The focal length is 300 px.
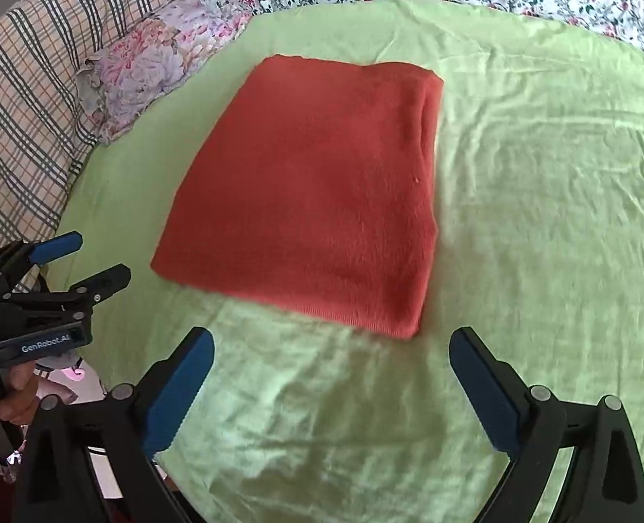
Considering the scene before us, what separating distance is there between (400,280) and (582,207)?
168 mm

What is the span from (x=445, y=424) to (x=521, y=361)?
0.057m

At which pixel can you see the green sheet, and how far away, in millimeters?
(552, 216), 175 millimeters

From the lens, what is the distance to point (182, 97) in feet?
1.576

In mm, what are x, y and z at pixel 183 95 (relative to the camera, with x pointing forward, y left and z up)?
(484, 282, 327)

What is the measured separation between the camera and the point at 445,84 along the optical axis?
28.5 centimetres

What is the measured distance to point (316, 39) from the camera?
0.392 meters

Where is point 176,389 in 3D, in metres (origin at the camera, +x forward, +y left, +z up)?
(0.079, 0.045, -0.040)

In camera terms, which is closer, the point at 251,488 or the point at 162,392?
the point at 162,392

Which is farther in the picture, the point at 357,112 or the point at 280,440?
the point at 357,112

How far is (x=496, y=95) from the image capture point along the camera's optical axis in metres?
0.256

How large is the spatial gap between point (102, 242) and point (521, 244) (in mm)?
481

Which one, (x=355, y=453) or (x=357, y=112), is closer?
(x=355, y=453)

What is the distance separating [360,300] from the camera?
178mm

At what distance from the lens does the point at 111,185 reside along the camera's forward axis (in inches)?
16.07

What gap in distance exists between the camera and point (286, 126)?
250 mm

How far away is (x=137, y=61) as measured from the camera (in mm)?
457
